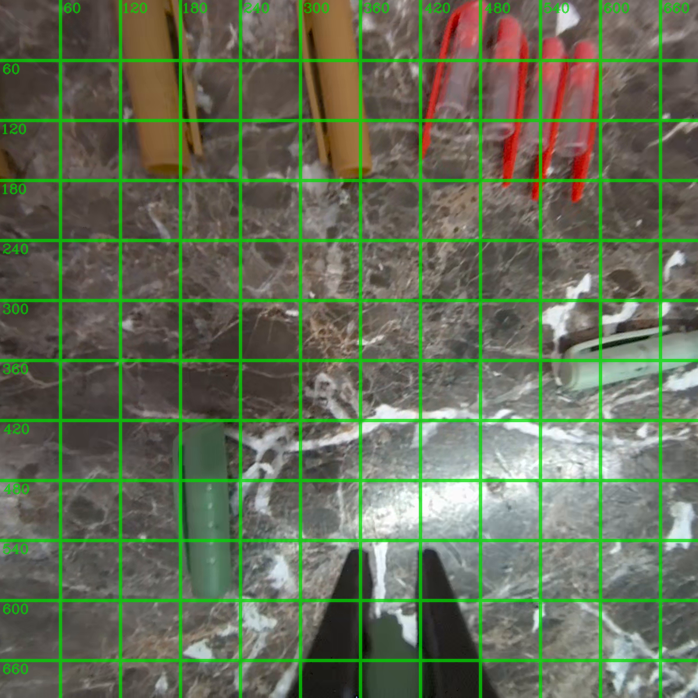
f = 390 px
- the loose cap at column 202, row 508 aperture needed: 0.8 inches
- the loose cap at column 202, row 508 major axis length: 2.3 inches
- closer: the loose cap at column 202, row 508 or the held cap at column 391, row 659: the held cap
